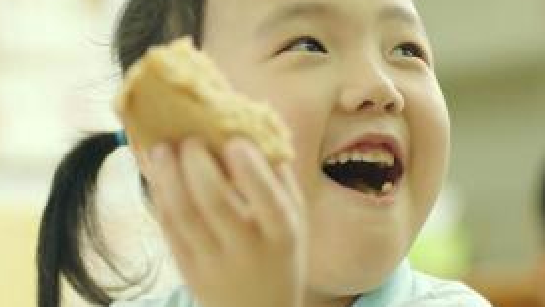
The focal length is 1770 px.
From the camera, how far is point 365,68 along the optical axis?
1.11 metres

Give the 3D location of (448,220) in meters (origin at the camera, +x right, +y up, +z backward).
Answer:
(0.39, -0.15, -3.89)

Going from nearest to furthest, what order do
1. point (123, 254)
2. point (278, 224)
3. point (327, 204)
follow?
point (278, 224) → point (327, 204) → point (123, 254)

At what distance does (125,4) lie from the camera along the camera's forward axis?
132 centimetres

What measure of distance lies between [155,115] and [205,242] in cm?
7

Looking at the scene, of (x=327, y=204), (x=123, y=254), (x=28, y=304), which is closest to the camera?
(x=327, y=204)

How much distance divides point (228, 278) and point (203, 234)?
0.08 feet

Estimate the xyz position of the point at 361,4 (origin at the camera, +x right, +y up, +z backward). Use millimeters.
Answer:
(56, 94, -1124)

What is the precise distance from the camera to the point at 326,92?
1.10 metres

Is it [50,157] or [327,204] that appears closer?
[327,204]

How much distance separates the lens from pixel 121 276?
4.38ft

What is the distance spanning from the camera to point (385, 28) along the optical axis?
3.72ft

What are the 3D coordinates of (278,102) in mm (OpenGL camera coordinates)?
(4, 32, -1100)

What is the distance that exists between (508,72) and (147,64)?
19.3 ft

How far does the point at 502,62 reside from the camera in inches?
260

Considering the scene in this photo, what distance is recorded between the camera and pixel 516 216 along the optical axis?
21.7ft

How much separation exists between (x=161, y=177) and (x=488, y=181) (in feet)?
19.3

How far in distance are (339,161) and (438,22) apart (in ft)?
18.7

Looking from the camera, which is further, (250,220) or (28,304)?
(28,304)

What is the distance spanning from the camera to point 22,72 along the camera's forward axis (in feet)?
10.8

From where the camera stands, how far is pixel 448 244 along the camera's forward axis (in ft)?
12.8

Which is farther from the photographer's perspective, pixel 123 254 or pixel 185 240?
pixel 123 254

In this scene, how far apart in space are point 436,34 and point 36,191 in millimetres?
3861
